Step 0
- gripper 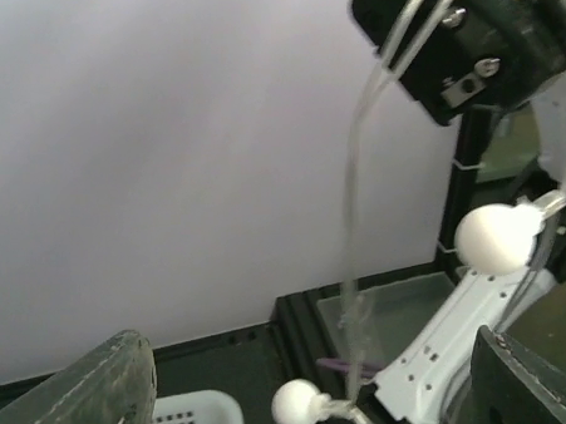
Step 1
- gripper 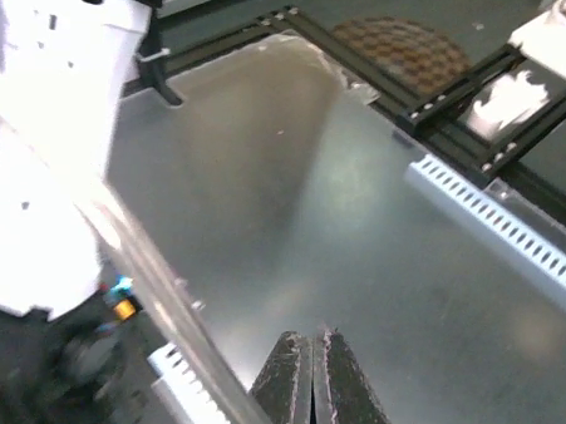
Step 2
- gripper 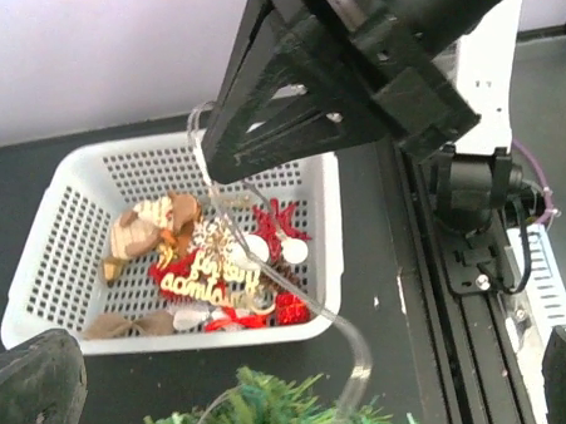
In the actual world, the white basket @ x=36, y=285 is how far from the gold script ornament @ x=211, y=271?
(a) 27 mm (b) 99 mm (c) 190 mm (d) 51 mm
c
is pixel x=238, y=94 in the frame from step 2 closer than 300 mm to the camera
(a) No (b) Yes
b
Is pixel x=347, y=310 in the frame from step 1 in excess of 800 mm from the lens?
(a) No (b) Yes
a
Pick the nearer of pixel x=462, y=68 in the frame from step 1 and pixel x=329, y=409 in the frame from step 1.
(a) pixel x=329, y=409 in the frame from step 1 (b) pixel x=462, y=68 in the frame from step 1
a
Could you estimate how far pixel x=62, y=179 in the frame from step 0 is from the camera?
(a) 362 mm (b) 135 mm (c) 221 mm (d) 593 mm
d
